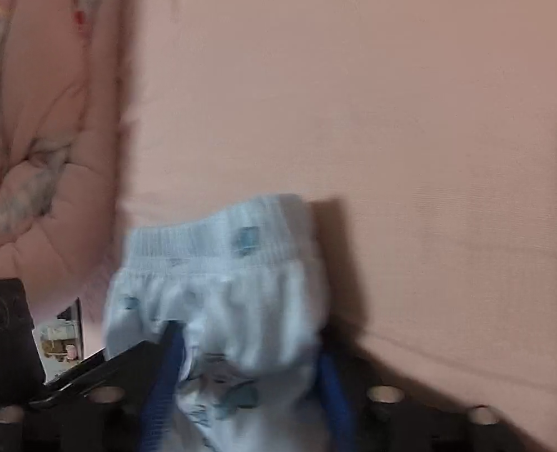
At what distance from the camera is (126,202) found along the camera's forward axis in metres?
0.332

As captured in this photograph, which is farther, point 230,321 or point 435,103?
point 230,321

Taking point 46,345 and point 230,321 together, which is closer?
point 230,321

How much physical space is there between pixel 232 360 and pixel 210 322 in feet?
0.045

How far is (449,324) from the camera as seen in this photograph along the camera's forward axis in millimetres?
78

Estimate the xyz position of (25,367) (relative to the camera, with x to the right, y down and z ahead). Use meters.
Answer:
(-0.137, 0.076, 0.138)

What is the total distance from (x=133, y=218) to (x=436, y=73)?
0.291 m

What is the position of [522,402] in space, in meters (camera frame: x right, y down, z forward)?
(0.059, 0.041, 0.059)

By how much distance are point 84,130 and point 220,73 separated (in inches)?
11.47

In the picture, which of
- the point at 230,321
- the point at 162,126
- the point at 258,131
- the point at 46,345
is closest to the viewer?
the point at 230,321

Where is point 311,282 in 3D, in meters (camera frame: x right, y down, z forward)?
(0.010, 0.017, 0.102)

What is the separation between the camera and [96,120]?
378 mm

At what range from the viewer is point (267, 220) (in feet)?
0.347

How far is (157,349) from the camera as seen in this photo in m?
0.094

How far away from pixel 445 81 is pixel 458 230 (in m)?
0.039

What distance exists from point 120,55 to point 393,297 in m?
0.487

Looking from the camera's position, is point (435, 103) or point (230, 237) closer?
point (435, 103)

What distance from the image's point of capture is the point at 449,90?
0.077 m

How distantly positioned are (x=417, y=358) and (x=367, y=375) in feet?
0.049

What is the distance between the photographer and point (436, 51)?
3.10 inches

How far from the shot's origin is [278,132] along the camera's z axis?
13.4cm

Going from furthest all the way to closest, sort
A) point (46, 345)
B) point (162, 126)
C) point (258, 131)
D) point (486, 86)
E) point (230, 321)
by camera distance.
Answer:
point (46, 345) → point (162, 126) → point (258, 131) → point (230, 321) → point (486, 86)

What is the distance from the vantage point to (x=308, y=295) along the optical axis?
10.1 cm
